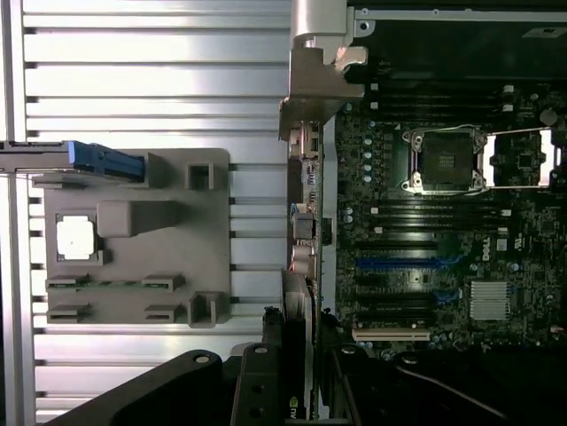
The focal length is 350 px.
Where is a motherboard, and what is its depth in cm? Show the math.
Position in the image: (452, 228)
Edges: (450, 82), (450, 347)
Apparent size = 347 - 82 = 265 px
Actual size ~ 30.3 cm
Distance from the camera = focal length * actual size / apparent size = 350 * 30.3 / 265 = 40.0 cm
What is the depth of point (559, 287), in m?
0.40
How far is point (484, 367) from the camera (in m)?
0.35
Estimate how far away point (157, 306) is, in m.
0.41
